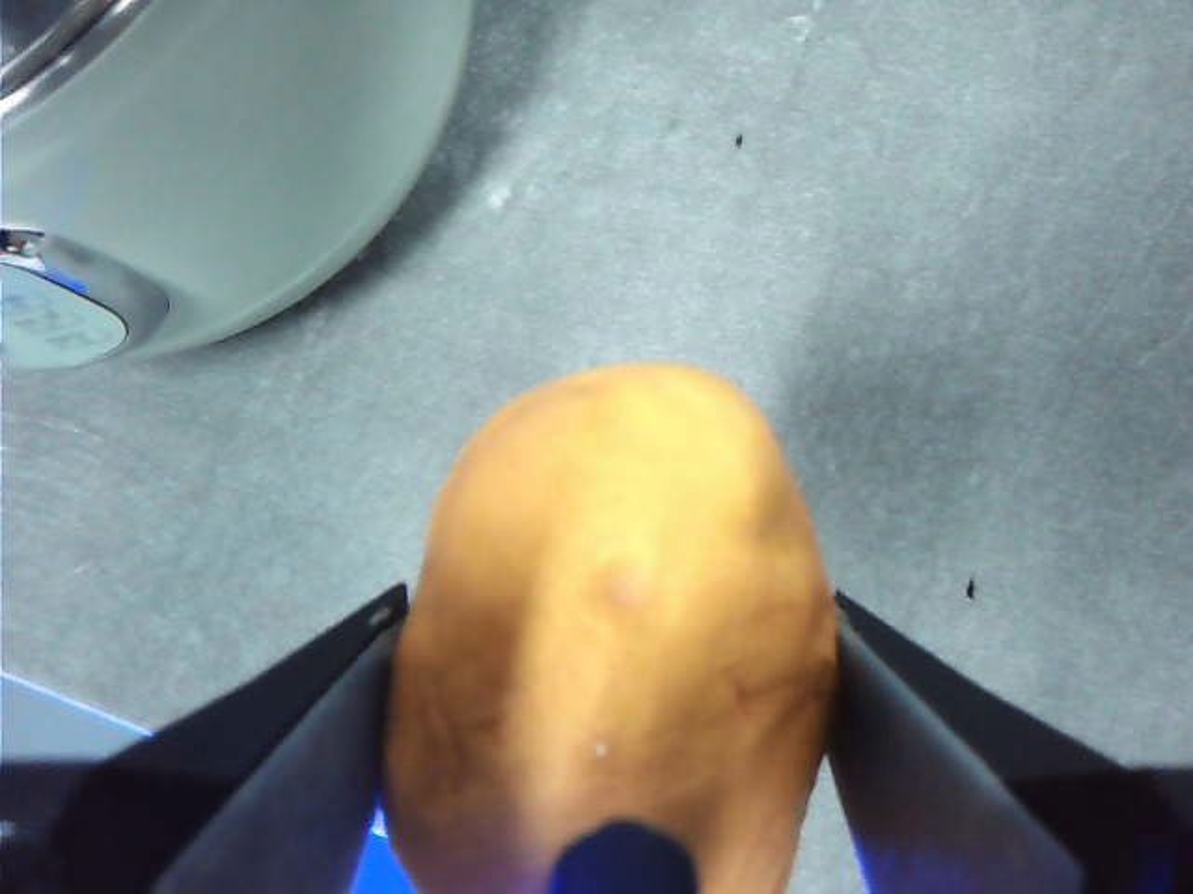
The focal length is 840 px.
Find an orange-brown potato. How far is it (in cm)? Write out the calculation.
Location: (617, 520)
Edge pixels: (611, 365), (611, 820)
Apparent size = 820 - 365 = 455 px
Physical size ~ 5.5 cm
Distance from the camera = focal length * physical size / apparent size = 840 * 5.5 / 455 = 10.2 cm
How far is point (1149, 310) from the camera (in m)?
0.261
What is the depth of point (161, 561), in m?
0.302
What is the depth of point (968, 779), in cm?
8.4
